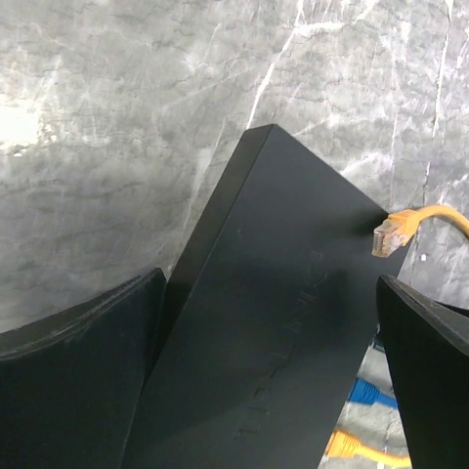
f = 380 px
* **required lateral move for the yellow plug seen at (343,445):** Right
